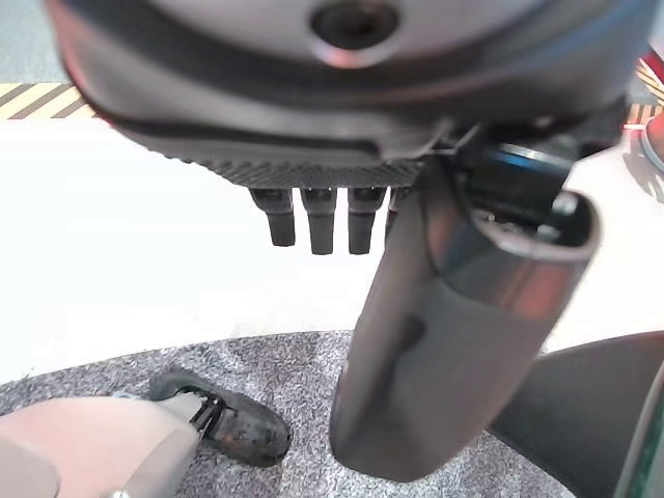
[request] Which has more distance from the camera: the point at x=54, y=104 or the point at x=138, y=436? Reply in plain English.
[reply] The farther one is the point at x=54, y=104.
[request] What's the range from the camera to the point at x=246, y=364? Reply in plain English.
[reply] Around 18.2 inches.
[request] From the camera's point of view, is the point at x=55, y=324 more than 8 inches away? (Y/N)
[reply] Y
[request] From the viewpoint of this shot, is the point at x=368, y=421 under 7.5 inches away? (Y/N)
[reply] Y
[request] So how far is the point at x=246, y=364 from the point at x=55, y=324? Reply in plain English.
[reply] Roughly 10.2 inches.
[request] Camera distance of the point at x=394, y=176? Reply in plain English.
[reply] It's about 3.3 inches away.
